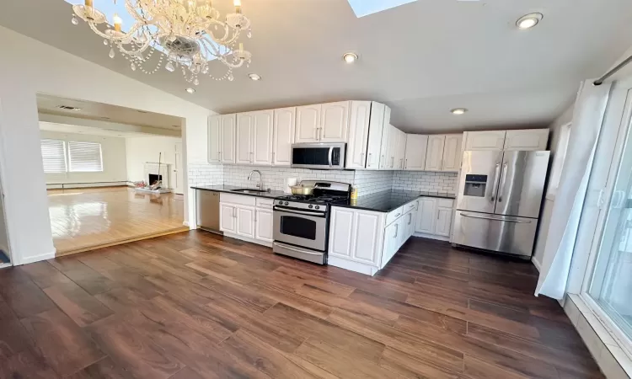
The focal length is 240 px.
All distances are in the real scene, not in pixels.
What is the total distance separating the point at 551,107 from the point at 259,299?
14.2 feet

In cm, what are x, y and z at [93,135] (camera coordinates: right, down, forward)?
(-921, -225, 979)

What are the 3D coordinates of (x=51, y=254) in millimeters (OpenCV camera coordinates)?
(-3500, 865, 3127)

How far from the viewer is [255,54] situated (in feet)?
9.04

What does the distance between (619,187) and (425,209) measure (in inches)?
100

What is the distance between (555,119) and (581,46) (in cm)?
196

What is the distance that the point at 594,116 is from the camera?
219 cm

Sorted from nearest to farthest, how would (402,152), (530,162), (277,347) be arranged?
(277,347)
(530,162)
(402,152)

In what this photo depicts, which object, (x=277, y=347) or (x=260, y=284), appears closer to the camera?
(x=277, y=347)

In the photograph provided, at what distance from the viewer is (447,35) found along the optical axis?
208 cm

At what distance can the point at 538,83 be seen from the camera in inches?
101

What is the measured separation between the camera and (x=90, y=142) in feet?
32.3

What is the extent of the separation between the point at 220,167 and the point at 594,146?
217 inches

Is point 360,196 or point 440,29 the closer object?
point 440,29

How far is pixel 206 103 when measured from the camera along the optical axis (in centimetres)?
445

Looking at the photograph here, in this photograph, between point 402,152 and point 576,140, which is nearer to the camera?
point 576,140

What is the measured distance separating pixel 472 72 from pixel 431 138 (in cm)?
214

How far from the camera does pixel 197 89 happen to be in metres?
3.88

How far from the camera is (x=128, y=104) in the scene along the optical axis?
3711 millimetres

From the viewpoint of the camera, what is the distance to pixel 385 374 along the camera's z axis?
159 centimetres

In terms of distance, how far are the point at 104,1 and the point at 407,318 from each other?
4.20 metres

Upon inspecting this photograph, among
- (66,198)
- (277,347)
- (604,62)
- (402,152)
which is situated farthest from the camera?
(66,198)

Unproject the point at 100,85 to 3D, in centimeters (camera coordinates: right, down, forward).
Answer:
(-309, -150, 339)
